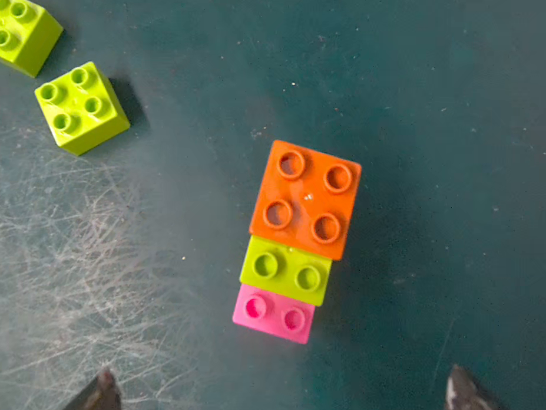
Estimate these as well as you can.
the orange square at 307,198 width estimate	1.3 inches.
the orange square at 307,198 camera distance	5.4 inches.
